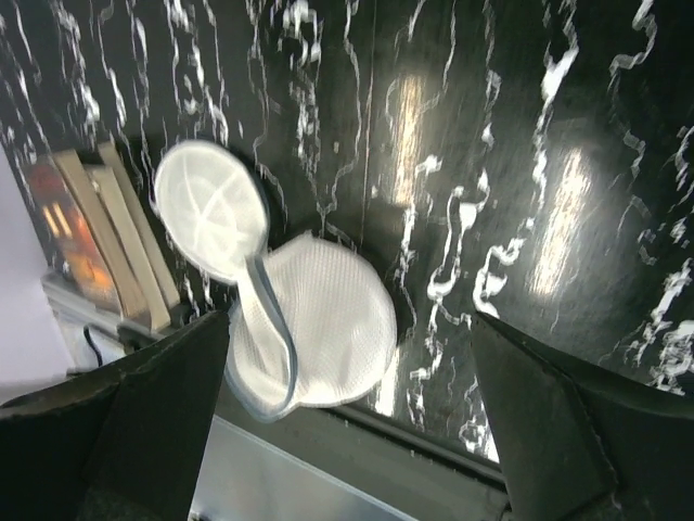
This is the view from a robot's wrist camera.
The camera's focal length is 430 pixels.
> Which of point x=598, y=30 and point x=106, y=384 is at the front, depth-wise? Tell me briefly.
It looks like point x=106, y=384 is nearer.
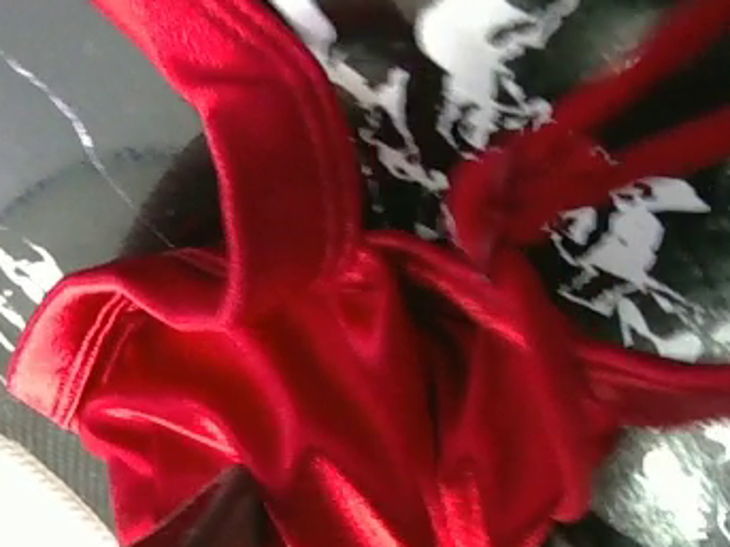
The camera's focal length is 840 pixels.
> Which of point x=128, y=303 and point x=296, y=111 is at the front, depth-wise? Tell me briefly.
It looks like point x=296, y=111 is nearer.
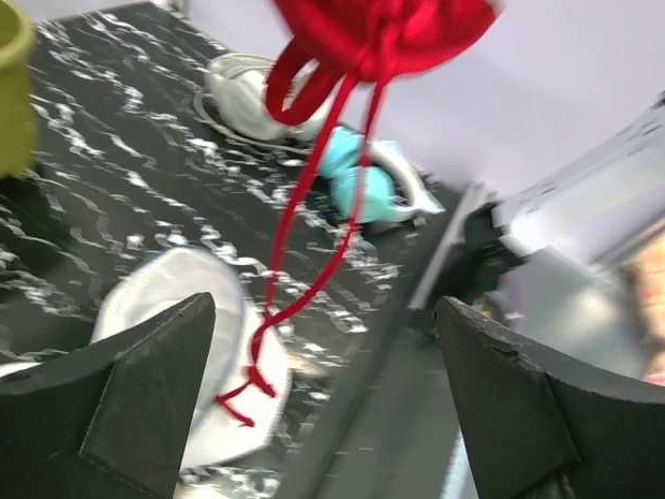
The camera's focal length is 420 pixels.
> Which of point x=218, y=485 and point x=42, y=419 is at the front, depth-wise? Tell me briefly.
It looks like point x=42, y=419 is nearer.
